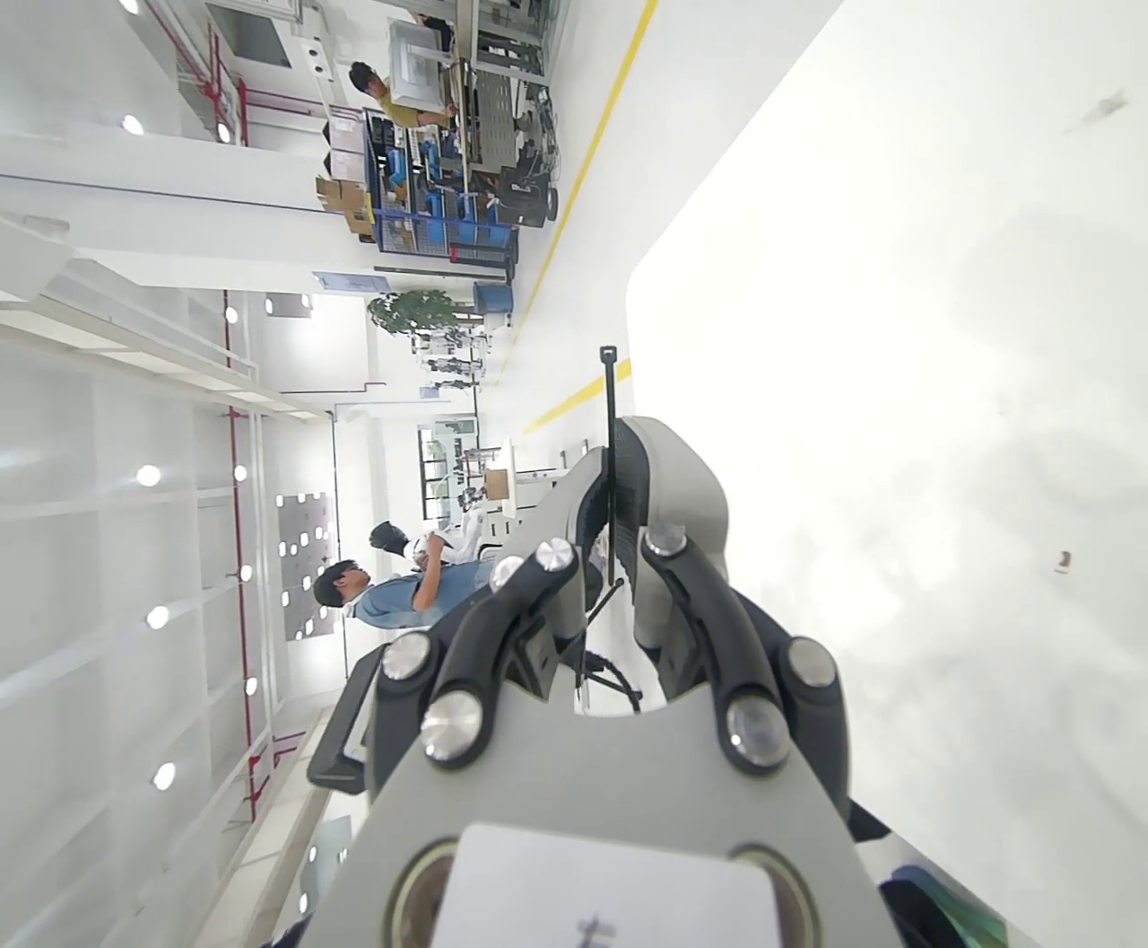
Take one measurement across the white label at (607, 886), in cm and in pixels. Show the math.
Physical size ≈ 3.5 cm
Edge pixels: (447, 886), (770, 886)
Apparent size = 770 - 447 = 323 px
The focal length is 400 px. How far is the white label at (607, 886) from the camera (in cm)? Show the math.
Distance from the camera = focal length · physical size / apparent size = 400 · 3.5 / 323 = 4.3 cm
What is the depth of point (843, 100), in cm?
28.6
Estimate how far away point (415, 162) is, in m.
3.956
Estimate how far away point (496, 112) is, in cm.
328.4
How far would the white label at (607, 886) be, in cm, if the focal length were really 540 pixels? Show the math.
Distance from the camera = focal length · physical size / apparent size = 540 · 3.5 / 323 = 5.9 cm
